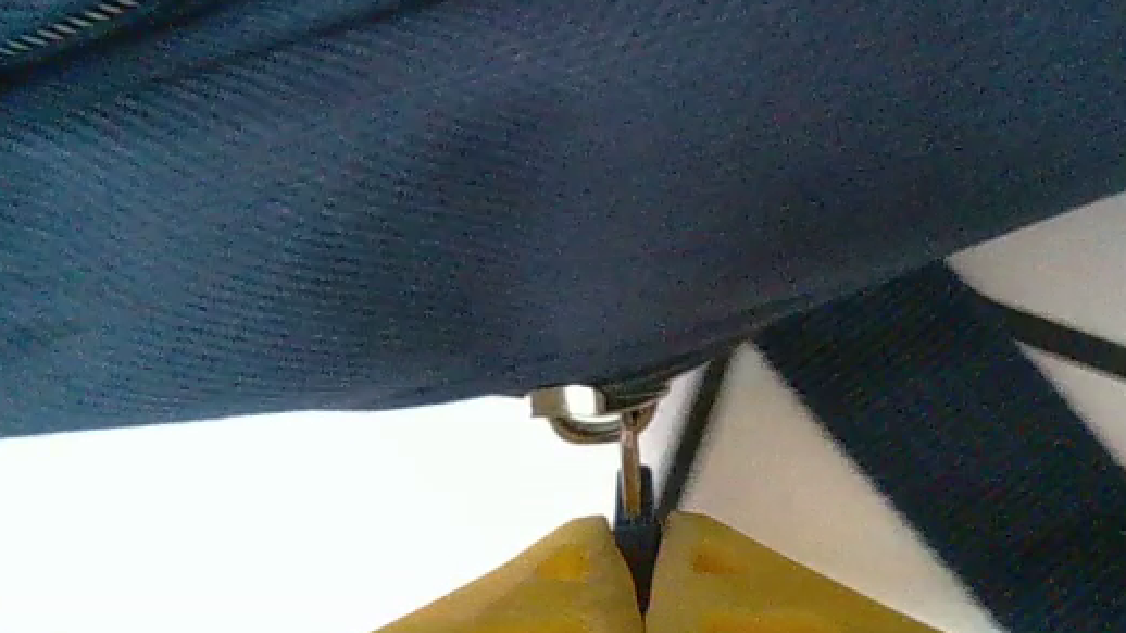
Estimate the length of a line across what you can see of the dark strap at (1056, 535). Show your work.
Real size ≈ 2.2 cm
Edge pixels: (985, 606), (1123, 470)
Apparent size = √((1123 − 985)² + (606 − 470)²) = 194 px
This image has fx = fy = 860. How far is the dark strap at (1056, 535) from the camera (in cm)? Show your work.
Depth = focal length × real size ÷ apparent size = 860 × 2.2 ÷ 194 = 9.8 cm
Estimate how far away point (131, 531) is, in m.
0.124
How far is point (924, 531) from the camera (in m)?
0.099
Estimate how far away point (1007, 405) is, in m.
0.096
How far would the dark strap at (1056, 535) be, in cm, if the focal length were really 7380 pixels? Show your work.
Depth = focal length × real size ÷ apparent size = 7380 × 2.2 ÷ 194 = 83.7 cm
